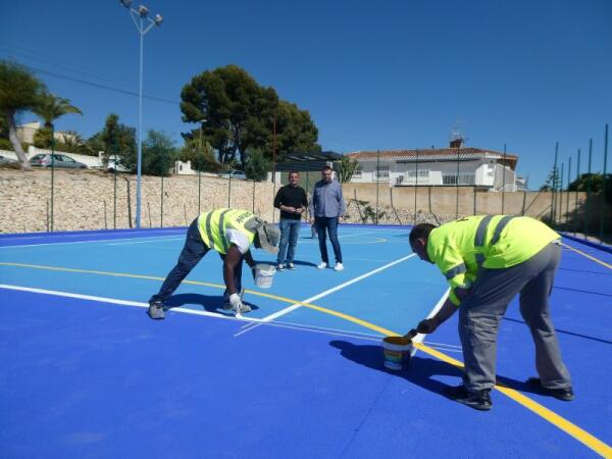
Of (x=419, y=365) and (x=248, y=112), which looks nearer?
(x=419, y=365)

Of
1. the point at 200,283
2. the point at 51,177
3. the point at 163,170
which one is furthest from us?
the point at 163,170

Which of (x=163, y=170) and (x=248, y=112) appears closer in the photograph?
(x=163, y=170)

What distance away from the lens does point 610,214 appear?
2309 centimetres

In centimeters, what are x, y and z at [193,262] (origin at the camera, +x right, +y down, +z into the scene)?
(-118, 35, 448)

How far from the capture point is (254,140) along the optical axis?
42.0m

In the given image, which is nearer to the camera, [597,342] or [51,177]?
[597,342]

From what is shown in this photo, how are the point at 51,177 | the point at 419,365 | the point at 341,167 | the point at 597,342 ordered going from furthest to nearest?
the point at 341,167 > the point at 51,177 > the point at 597,342 > the point at 419,365

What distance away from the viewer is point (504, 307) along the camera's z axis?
8.84ft

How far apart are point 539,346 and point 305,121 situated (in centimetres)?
4770

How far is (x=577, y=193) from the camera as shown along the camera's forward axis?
2411 centimetres

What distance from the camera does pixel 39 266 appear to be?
7832 mm

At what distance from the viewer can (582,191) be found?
26.7 metres

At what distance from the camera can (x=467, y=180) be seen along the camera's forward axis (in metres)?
40.3

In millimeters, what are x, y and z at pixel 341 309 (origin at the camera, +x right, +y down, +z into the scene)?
(424, 966, 5156)

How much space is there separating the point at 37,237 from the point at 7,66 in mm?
10876

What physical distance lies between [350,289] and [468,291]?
144 inches

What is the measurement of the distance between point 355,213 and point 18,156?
19257 mm

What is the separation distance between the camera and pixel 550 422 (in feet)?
8.47

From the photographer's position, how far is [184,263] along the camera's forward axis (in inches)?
176

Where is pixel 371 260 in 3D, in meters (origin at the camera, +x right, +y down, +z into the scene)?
(1.49, 0.70, 9.68)

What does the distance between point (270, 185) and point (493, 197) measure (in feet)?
47.3

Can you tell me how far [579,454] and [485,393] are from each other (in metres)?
0.58
